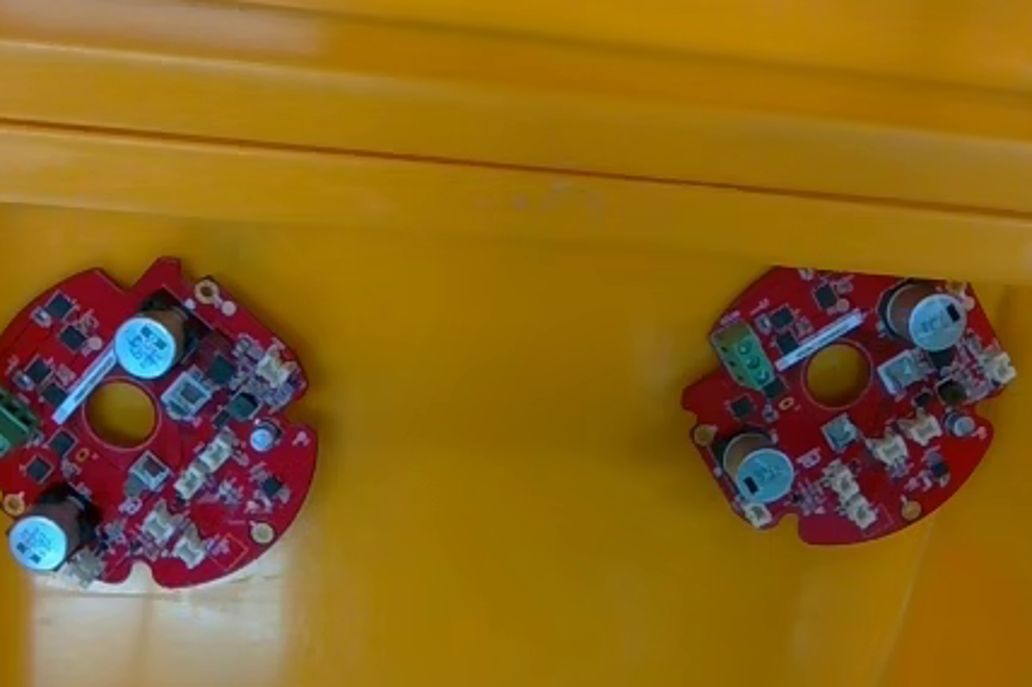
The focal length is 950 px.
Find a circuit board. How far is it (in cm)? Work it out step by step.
Position in the image: (912, 423)
Endpoints: (683, 394), (988, 422)
Size in the image = √((988 - 683)² + (422 - 394)²) = 306 px
True size ≈ 9.3 cm
Distance = focal length · true size / size in the image = 950 · 9.3 / 306 = 28.9 cm
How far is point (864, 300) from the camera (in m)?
0.27
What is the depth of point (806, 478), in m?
0.28
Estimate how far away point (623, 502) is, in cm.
28.9
